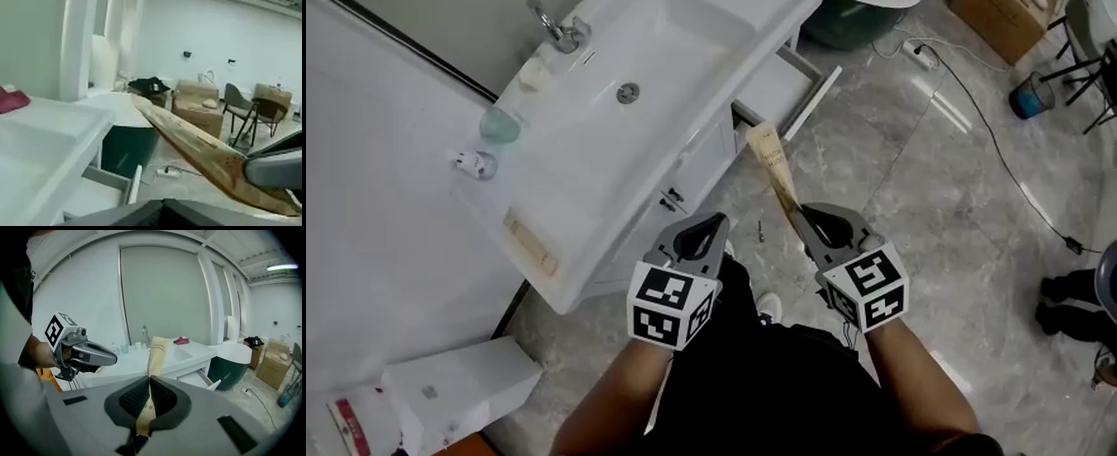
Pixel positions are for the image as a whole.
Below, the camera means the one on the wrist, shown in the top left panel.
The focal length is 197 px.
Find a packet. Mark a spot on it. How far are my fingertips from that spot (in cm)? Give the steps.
Where the fingertips would meet: pixel (173, 190), depth ~ 11.0 cm
Packet: pixel (201, 150), depth ~ 17.9 cm
Ahead = object depth - fingertip depth = 17.9 - 11.0 = 6.9 cm
Right of the fingertips ~ 3.1 cm
Down from the fingertips ~ -0.6 cm
Distance = sqrt(ahead**2 + right**2 + down**2) = sqrt(6.9**2 + 3.1**2 + (-0.6)**2) = 7.6 cm
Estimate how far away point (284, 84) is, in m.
4.608
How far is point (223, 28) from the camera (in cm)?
436.9
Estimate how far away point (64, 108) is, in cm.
73.9
